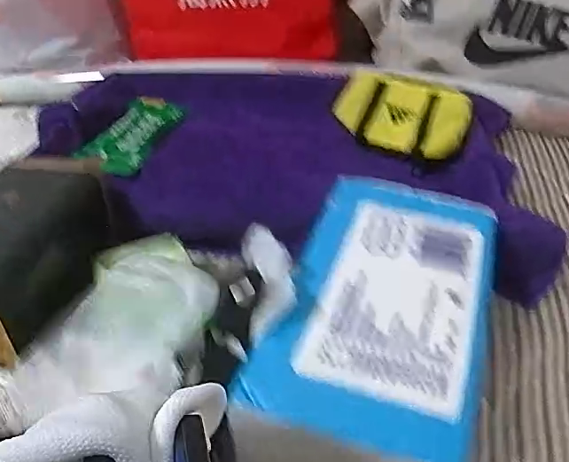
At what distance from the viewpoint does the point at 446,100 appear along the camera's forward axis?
41.6 cm

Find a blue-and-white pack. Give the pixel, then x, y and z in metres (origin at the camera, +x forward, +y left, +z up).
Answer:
(384, 326), at (0.210, -0.040, -0.036)

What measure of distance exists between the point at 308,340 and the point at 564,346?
0.17m

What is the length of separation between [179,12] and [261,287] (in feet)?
1.38

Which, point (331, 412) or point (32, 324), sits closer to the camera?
point (331, 412)

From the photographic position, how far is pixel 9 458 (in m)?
0.09

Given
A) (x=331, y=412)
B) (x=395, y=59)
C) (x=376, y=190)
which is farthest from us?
(x=395, y=59)

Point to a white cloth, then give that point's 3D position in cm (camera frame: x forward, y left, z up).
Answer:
[74,442], at (9.4, 4.0, -4.1)

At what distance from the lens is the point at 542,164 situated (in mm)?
436

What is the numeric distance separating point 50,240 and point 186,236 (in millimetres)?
88

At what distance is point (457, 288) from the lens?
228 mm

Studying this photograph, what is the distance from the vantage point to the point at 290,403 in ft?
0.60

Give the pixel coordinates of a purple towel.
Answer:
(268, 158)

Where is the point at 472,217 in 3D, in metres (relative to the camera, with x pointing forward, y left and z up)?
(0.269, -0.097, 0.008)

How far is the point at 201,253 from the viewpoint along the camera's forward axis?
33.8 cm

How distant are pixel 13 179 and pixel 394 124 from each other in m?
0.29

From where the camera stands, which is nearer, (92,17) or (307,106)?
(307,106)

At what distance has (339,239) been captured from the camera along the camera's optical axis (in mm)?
255

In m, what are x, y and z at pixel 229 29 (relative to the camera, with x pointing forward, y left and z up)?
(0.549, 0.050, 0.212)

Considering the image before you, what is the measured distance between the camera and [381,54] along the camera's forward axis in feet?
1.76
